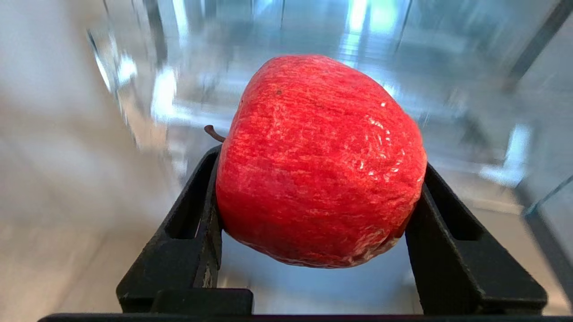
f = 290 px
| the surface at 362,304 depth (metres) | 0.99 |
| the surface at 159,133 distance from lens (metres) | 0.59 |
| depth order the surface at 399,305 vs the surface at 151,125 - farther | surface at 399,305 |
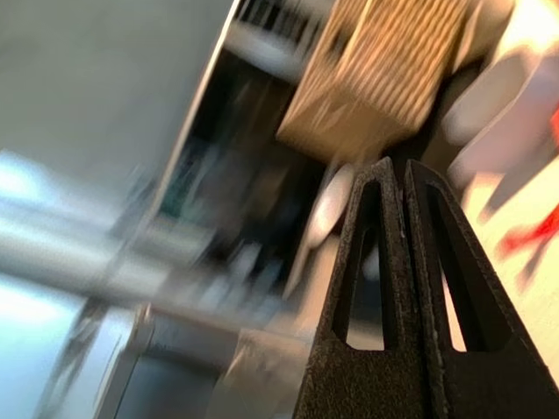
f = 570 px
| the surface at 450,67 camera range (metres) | 0.82 |
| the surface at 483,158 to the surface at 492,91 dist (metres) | 0.08 |
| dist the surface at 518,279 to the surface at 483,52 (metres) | 0.37 |
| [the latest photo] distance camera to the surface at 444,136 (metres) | 0.75 |
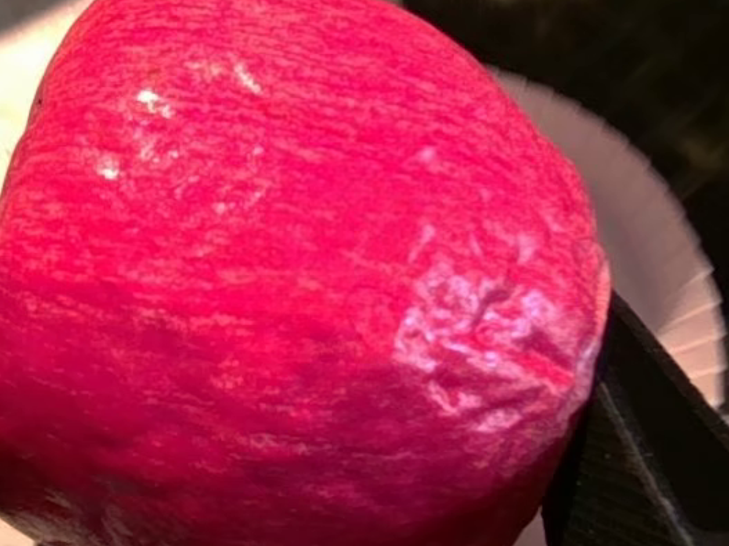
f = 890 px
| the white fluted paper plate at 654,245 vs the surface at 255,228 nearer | surface at 255,228 |
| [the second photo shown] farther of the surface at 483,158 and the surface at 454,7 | surface at 454,7 |
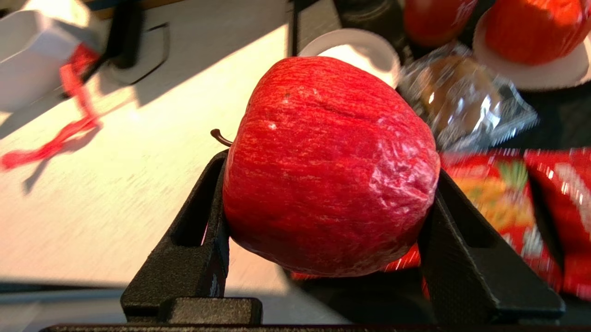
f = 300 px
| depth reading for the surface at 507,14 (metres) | 0.24 |
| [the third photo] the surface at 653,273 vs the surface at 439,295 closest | surface at 439,295 |
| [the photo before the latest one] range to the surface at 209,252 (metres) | 0.08 |
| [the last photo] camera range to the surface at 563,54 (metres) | 0.25 |
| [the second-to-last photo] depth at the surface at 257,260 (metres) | 0.08 |
